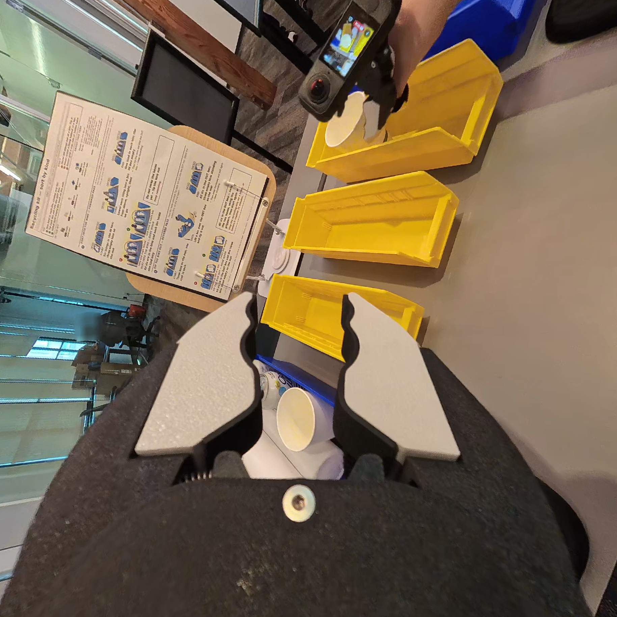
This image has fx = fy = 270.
From where the picture was taken, the spot at pixel 245,321 is about 104 millimetres away.
The spot at pixel 245,321 and the spot at pixel 345,1 sit about 3150 millimetres from each other.
Looking through the camera, the spot at pixel 367,219 is about 523 millimetres away.
The estimated distance from the spot at pixel 85,391 to the spot at pixel 592,109 is 6463 millimetres.
